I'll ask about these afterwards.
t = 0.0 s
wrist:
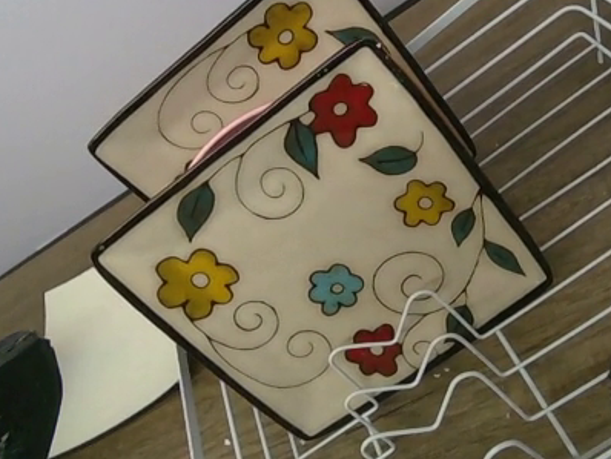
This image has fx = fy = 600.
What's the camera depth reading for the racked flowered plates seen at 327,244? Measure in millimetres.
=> 368 millimeters.
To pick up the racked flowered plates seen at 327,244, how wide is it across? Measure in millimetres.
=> 215 millimeters.
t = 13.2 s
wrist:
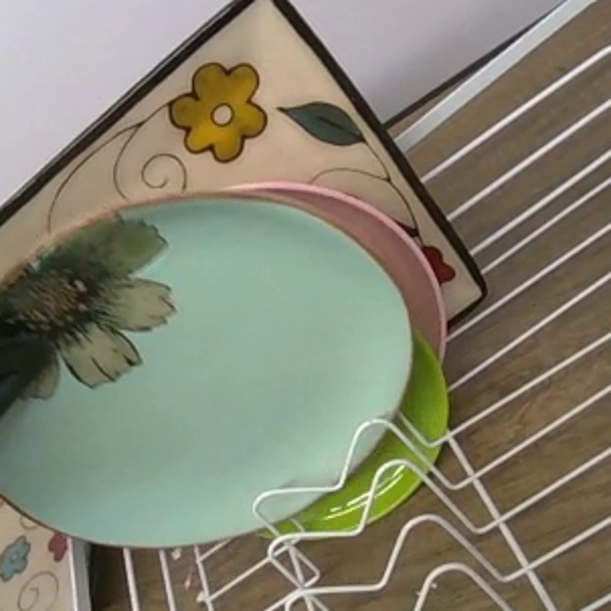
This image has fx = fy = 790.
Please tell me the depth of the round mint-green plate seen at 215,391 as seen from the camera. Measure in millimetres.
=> 362 millimeters.
